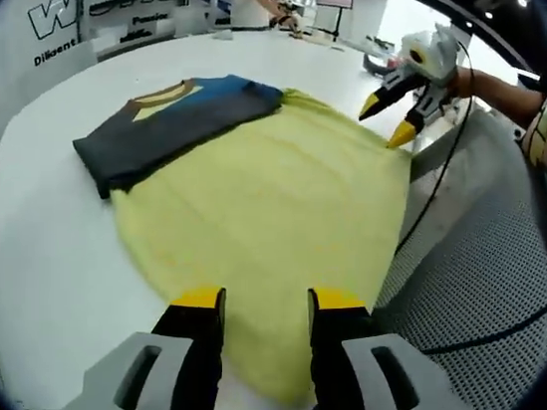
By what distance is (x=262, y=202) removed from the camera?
191 millimetres

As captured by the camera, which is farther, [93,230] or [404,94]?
[404,94]

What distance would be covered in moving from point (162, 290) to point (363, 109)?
0.329 m

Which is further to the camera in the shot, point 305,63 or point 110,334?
point 305,63

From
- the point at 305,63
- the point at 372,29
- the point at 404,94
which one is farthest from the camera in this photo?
the point at 372,29

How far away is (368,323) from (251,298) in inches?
3.49

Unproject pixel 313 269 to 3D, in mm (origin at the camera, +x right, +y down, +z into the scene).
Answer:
(32, 51, 160)

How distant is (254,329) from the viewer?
0.125 meters

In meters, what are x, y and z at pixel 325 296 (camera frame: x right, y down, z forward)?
(0.026, 0.046, 0.097)

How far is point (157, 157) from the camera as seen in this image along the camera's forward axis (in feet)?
0.635

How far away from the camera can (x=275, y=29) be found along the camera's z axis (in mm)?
1303

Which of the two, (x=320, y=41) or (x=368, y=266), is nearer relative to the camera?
(x=368, y=266)

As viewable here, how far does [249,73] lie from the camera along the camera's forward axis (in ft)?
1.370

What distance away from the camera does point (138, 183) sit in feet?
0.591

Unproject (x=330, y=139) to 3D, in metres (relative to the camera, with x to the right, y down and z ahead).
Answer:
(0.079, -0.090, 0.277)

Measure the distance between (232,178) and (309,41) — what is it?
53.55 inches

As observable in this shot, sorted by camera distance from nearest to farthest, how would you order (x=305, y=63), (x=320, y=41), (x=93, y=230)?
1. (x=93, y=230)
2. (x=305, y=63)
3. (x=320, y=41)

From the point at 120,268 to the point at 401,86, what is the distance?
0.398m

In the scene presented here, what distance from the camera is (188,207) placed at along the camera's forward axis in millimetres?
174

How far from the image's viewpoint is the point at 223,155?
0.731ft

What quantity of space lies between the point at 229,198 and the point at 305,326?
0.125m

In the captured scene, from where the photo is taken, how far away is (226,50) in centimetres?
58.1

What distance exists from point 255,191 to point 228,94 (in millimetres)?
217
